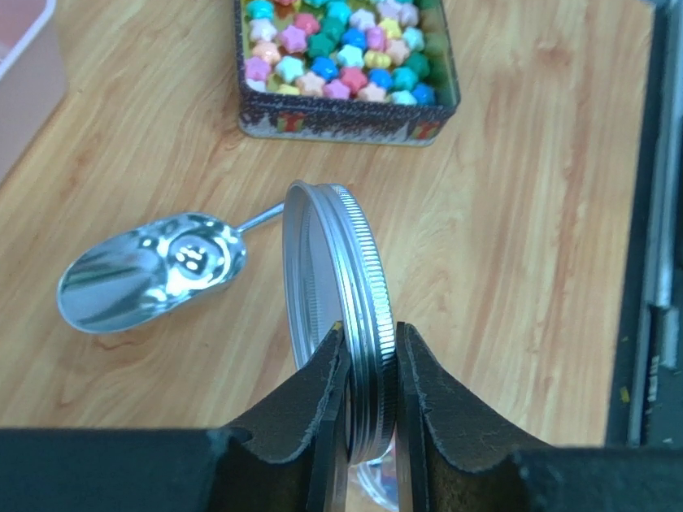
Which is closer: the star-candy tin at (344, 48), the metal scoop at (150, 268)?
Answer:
Going with the metal scoop.
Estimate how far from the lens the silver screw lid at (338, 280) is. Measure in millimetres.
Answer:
124 millimetres.
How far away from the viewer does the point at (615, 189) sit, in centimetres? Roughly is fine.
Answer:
Its depth is about 50 centimetres.
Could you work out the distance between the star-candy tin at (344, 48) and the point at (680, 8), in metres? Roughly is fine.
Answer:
~0.48 metres
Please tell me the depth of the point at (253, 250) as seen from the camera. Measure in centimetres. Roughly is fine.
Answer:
39 centimetres from the camera.
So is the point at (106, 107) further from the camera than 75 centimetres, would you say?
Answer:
no
